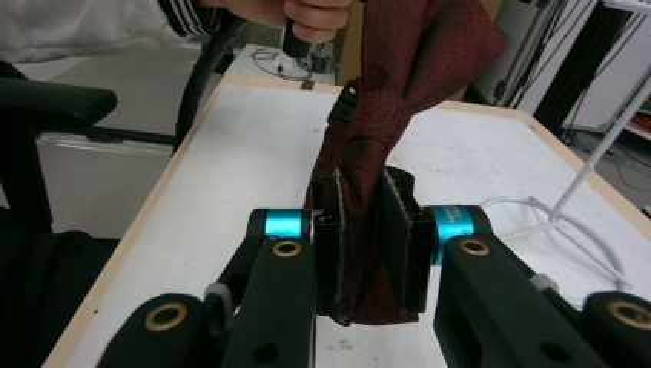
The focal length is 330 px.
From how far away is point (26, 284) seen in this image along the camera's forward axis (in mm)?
337

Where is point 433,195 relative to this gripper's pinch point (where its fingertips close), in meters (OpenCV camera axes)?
(0.110, 0.007, 0.254)

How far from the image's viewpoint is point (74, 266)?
378 millimetres

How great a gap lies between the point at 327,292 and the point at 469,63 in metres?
0.072

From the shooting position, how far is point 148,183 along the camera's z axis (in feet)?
4.386

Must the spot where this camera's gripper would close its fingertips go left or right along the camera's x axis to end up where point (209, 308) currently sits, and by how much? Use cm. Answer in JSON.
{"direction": "left", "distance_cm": 2.8}

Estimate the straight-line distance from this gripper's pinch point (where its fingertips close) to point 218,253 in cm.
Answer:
18.5

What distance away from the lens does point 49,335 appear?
319mm

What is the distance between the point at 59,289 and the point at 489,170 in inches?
20.28

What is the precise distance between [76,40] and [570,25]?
57.94 inches

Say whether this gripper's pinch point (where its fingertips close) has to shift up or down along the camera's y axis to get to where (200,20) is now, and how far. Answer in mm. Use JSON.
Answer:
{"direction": "up", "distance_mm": 159}

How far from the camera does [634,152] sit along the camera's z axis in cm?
231.3

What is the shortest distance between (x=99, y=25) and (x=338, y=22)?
22.3 centimetres

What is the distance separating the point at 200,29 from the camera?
319mm

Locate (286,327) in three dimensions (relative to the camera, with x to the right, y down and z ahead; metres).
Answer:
(-0.006, 0.021, 0.048)

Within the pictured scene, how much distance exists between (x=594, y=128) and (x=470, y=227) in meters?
2.717

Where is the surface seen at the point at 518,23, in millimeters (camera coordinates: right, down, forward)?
(1142, -948, 1963)

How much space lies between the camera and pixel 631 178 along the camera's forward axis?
79.82 inches

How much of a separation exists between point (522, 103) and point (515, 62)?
33.89 inches

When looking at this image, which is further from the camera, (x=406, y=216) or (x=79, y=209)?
(x=79, y=209)

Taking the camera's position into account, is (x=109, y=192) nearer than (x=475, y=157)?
No

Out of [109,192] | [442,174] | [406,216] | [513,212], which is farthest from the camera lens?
[109,192]

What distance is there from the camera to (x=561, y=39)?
119.1 centimetres

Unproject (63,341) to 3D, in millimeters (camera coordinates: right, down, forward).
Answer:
(-155, 94, 196)

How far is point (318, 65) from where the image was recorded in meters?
2.352

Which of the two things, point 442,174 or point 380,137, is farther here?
point 442,174

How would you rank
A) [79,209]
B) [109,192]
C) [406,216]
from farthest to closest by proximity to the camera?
1. [109,192]
2. [79,209]
3. [406,216]
